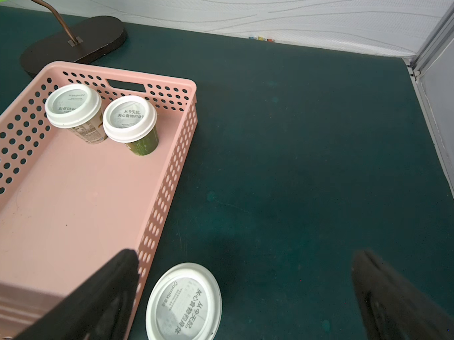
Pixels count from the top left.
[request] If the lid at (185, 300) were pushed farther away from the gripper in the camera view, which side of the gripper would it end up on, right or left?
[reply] left
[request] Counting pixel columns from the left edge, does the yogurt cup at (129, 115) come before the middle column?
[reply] yes
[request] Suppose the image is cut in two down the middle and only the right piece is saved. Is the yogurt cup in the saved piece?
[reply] no
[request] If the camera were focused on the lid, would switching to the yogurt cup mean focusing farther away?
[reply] yes
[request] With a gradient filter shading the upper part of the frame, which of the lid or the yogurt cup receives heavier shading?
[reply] the yogurt cup
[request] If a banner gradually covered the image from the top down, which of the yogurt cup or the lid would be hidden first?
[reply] the yogurt cup
